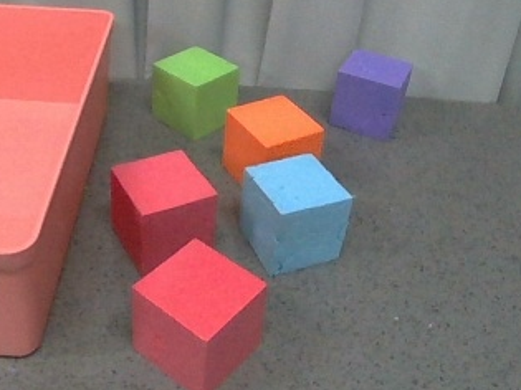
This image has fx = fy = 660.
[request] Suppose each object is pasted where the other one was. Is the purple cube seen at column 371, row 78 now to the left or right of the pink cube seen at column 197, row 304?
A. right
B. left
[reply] B. left
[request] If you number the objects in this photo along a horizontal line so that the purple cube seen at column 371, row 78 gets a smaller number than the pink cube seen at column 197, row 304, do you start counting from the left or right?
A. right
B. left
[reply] A. right
